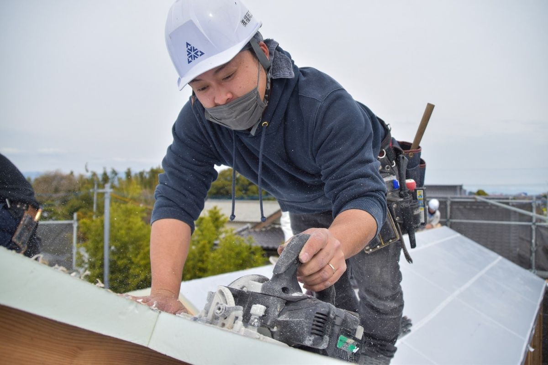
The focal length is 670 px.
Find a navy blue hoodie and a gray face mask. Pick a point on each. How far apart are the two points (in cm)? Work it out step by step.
Navy blue hoodie: at (290, 151), depth ~ 169.8 cm
Gray face mask: at (240, 110), depth ~ 157.6 cm
Gap across the image ~ 15.2 cm
Depth gap = 169.8 - 157.6 = 12.2 cm
Distance = sqrt(gap across the image**2 + depth gap**2) = sqrt(15.2**2 + 12.2**2) = 19.5 cm
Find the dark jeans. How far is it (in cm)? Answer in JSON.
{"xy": [370, 289], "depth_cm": 194.2}
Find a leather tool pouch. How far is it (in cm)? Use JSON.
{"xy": [394, 196], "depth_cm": 205.5}
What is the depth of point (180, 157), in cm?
180.5
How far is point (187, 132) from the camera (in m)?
1.791
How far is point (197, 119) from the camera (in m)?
1.767
